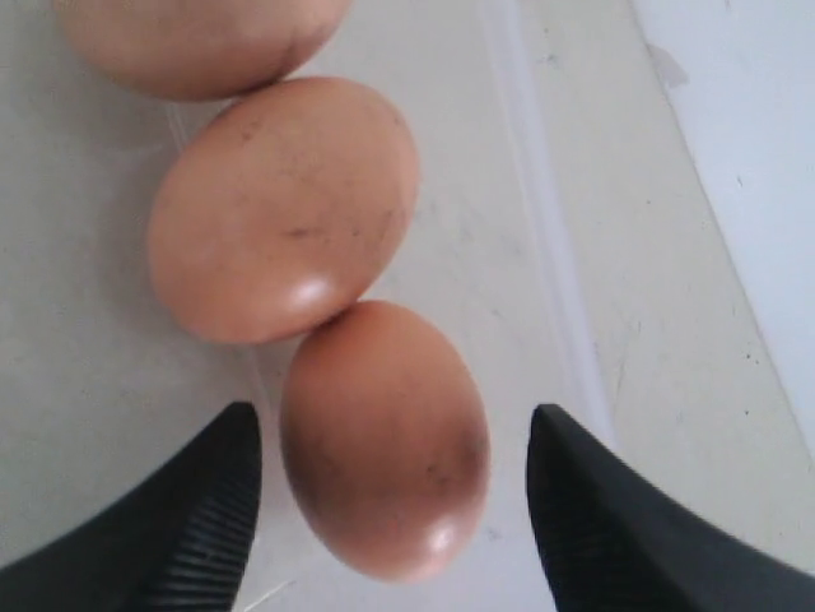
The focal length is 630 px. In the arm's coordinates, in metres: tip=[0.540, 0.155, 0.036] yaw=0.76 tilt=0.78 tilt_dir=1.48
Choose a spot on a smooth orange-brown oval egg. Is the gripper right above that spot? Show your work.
Smooth orange-brown oval egg: at (383, 440)
Spot straight below the gripper: (402, 446)
Gap right in the image ~ -0.011 m
Gap up in the image ~ 0.003 m
Image right, in the arm's axes = (cos(yaw), sin(yaw)) = (cos(0.76), sin(0.76)) = (0.725, 0.689)
Image up, in the arm's axes = (-sin(yaw), cos(yaw)) = (-0.689, 0.725)
Move = gap right * image right + gap up * image up = -0.011 * (0.725, 0.689) + 0.003 * (-0.689, 0.725) = (-0.010, -0.005) m
Target = tip + move = (0.540, 0.155) + (-0.010, -0.005) = (0.530, 0.150) m
Distance to move = sqrt((-0.010)**2 + (-0.005)**2) = 0.011 m
Lined up (within 0.02 m)? 0.011 < 0.02, so yes
